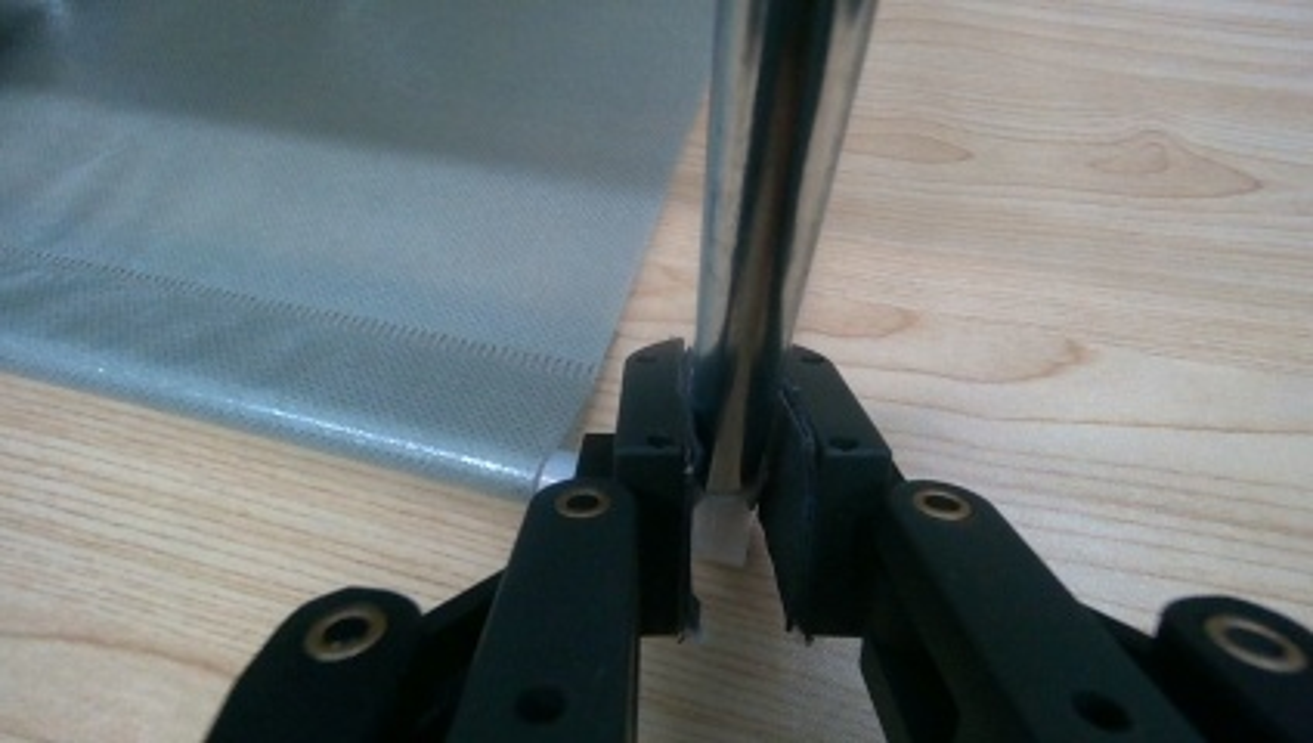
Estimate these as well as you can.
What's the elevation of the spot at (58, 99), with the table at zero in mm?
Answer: Approx. 0 millimetres
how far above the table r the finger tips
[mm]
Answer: Approx. 16 millimetres
